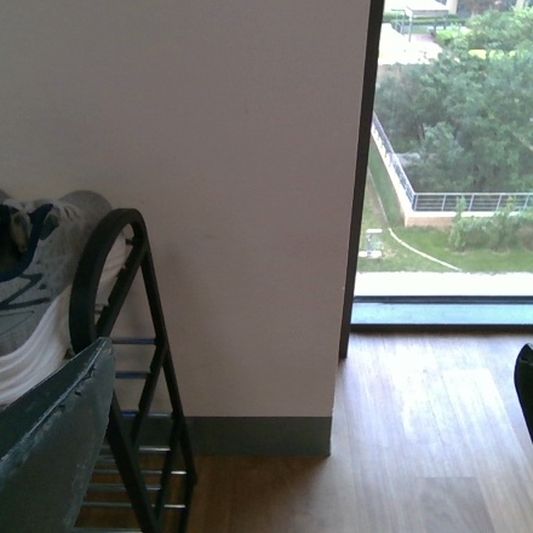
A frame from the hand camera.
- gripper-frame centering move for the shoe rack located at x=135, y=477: left: 140mm, down: 340mm
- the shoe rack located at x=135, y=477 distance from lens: 447mm
